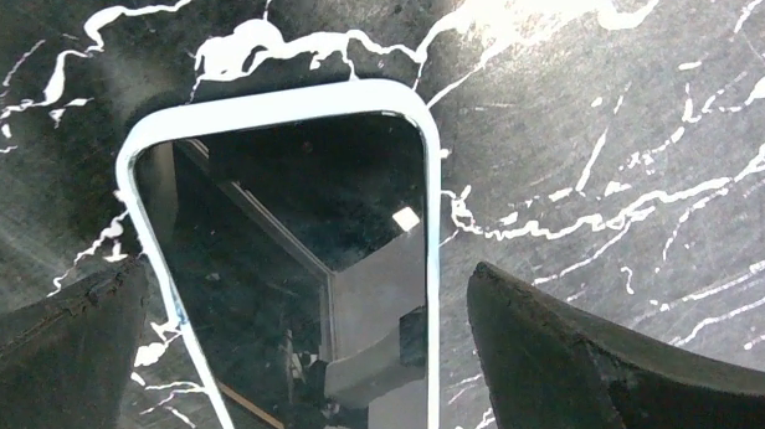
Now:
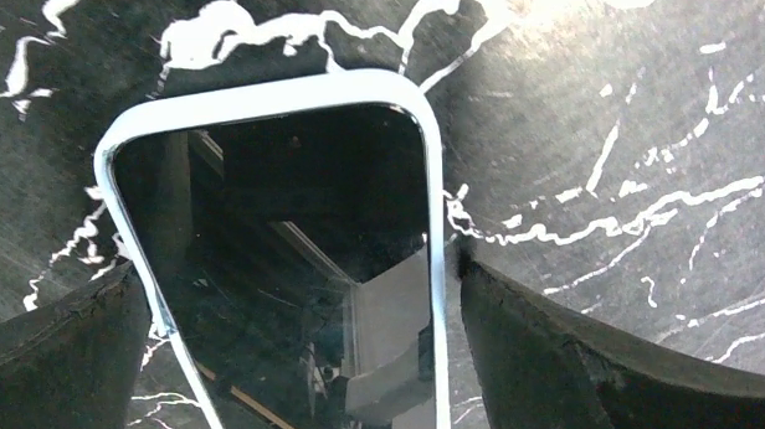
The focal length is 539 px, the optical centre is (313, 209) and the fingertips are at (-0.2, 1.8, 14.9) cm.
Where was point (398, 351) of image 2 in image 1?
[378, 336]
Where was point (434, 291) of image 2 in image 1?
[430, 283]
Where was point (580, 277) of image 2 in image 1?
[567, 267]
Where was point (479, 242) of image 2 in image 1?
[479, 237]
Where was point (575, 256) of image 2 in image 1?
[564, 249]
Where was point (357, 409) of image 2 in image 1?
[336, 393]
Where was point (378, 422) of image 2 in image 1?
[355, 404]
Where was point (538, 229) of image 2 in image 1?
[531, 225]
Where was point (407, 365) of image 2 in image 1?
[388, 349]
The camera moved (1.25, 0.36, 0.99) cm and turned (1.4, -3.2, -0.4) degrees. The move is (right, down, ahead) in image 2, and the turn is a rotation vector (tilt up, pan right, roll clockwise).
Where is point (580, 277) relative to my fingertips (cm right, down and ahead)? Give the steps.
Match in image 1: (567, 267)
Lens distortion: small
Without the rotation = (567, 267) rotated by (-1.4, 3.2, 0.4) degrees = (605, 284)
Disparity in x = 605 - 580 = 25 px
Pixels from centre = 605 - 313 = 292 px
Depth = (focal length * move right - pixels from centre * move ahead) / disparity = (539 * 1.25 - 292 * 0.99) / 25 = (673.75 - 289.08) / 25 = 384.67 / 25 = 15.4 cm
Right of the camera = (x - centre x) * depth / focal length = (580 - 313) * 15.4 / 539 = 7.6 cm
Down from the camera = (y - centre y) * depth / focal length = (277 - 209) * 15.4 / 539 = 1.9 cm
From the fingertips = (right, down, depth) - fingertips = (7.6, 1.9, 15.4) - (-0.2, 1.8, 14.9) = (7.8, 0.1, 0.5) cm
If I closed now, would that point be between the fingertips? no
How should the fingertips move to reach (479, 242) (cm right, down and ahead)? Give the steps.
Match in image 1: (479, 237)
Lens distortion: small
Without the rotation = (479, 237) rotated by (-1.4, 3.2, 0.4) degrees = (513, 252)
Disparity in x = 513 - 479 = 34 px
Pixels from centre = 513 - 313 = 200 px
Depth = (focal length * move right - pixels from centre * move ahead) / disparity = (539 * 1.25 - 200 * 0.99) / 34 = (673.75 - 198) / 34 = 475.75 / 34 = 14.0 cm
Right of the camera = (x - centre x) * depth / focal length = (479 - 313) * 14.0 / 539 = 4.3 cm
Down from the camera = (y - centre y) * depth / focal length = (242 - 209) * 14.0 / 539 = 0.9 cm
From the fingertips = (right, down, depth) - fingertips = (4.3, 0.9, 14.0) - (-0.2, 1.8, 14.9) = (4.5, -0.9, -0.9) cm
If I closed now, would that point be between the fingertips? maybe
